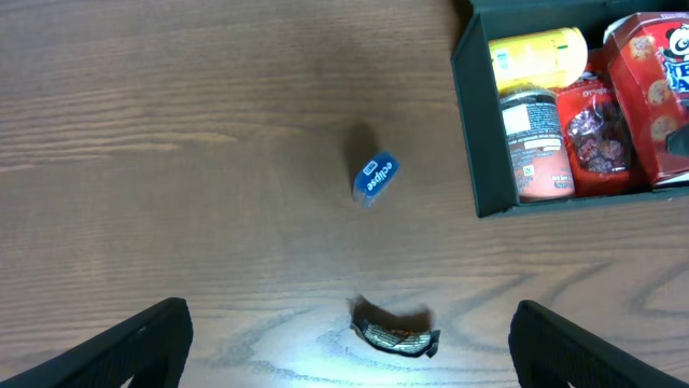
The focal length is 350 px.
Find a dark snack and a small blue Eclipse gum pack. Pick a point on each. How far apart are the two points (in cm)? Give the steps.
Dark snack: at (410, 344), depth ≈ 30.8 cm
Small blue Eclipse gum pack: at (374, 178), depth ≈ 28.8 cm
Offset across the image ≈ 15.0 cm
Depth offset = 30.8 - 28.8 = 2.0 cm
Distance = sqrt(offset across the image^2 + depth offset^2) = sqrt(15.0^2 + 2.0^2) = 15.1 cm
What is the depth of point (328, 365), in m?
0.33
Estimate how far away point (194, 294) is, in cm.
34.6
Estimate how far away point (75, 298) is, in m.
0.35
